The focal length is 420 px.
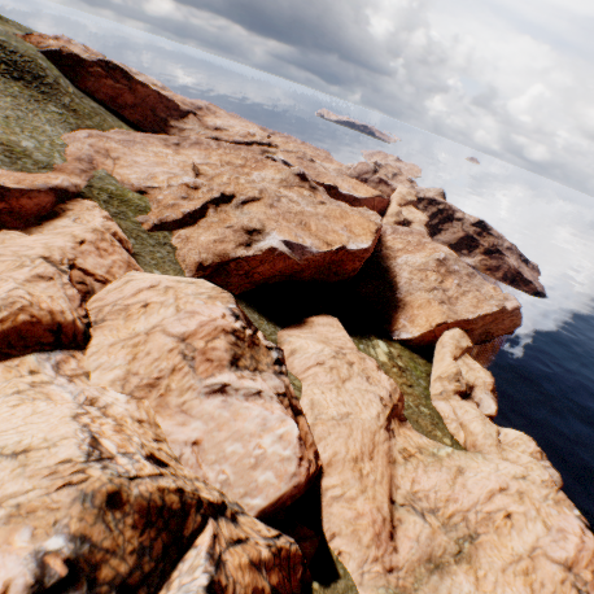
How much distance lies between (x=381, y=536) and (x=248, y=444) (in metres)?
9.87

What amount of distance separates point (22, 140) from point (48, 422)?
36236 mm

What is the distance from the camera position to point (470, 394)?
4478cm

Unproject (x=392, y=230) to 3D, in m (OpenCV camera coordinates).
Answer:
(17.51, -12.21, 73.56)

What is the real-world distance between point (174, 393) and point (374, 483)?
13206 mm

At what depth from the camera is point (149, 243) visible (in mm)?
39214

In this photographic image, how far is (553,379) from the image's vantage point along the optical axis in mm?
58817

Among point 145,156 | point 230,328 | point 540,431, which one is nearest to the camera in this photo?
point 230,328

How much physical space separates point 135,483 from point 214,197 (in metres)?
38.1

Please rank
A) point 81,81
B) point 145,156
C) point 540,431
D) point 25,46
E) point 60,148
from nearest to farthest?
point 60,148
point 540,431
point 145,156
point 25,46
point 81,81

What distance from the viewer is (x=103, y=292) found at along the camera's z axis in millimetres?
28033

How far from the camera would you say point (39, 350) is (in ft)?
70.1

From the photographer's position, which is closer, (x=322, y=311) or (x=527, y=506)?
(x=527, y=506)

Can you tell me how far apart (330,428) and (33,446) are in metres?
17.8

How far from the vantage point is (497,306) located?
185 ft

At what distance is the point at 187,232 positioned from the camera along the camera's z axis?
43211 mm

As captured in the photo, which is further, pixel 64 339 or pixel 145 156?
pixel 145 156

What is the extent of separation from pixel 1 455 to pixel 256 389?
11884 millimetres

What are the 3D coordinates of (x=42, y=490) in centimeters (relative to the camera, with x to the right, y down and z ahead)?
(-684, 522, 1213)

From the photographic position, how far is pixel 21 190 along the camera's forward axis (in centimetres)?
3079

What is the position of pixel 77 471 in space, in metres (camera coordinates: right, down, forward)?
(-6.21, 4.95, 12.69)

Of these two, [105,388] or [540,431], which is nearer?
[105,388]

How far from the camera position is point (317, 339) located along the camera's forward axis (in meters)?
37.5
